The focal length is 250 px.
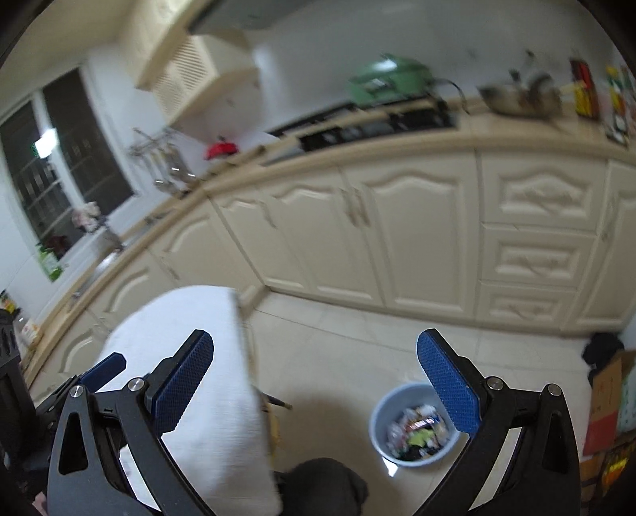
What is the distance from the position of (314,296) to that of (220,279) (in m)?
0.531

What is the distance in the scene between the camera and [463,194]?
22.33 inches

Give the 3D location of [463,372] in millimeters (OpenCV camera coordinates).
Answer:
(54, 42, 72)

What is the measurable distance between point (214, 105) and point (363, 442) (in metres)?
2.136

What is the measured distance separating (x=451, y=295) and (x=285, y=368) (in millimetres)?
803

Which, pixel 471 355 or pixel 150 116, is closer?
pixel 471 355

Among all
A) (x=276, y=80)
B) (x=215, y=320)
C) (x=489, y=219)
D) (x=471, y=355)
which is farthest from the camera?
(x=276, y=80)

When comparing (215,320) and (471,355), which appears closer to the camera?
(215,320)

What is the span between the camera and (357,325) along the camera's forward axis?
1.149m

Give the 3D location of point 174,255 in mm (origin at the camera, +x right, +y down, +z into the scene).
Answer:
(-696, -12, 1062)

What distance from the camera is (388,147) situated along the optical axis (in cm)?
59.2

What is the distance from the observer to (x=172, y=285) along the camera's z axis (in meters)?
1.060

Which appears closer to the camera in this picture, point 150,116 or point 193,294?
point 193,294

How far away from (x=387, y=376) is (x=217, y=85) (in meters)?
1.718

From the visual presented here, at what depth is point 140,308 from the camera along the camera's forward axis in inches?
36.10

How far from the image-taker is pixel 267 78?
1.143 meters

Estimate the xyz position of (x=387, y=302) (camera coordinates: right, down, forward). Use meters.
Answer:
(0.304, 0.196, 1.048)

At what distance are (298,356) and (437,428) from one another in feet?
2.379

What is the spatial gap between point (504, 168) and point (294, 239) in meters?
0.851

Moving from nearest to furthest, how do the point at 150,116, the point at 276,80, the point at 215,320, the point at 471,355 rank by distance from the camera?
the point at 215,320 → the point at 471,355 → the point at 276,80 → the point at 150,116

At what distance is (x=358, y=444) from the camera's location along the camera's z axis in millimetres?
696

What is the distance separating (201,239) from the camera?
117.7 centimetres

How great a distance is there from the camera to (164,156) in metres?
1.429
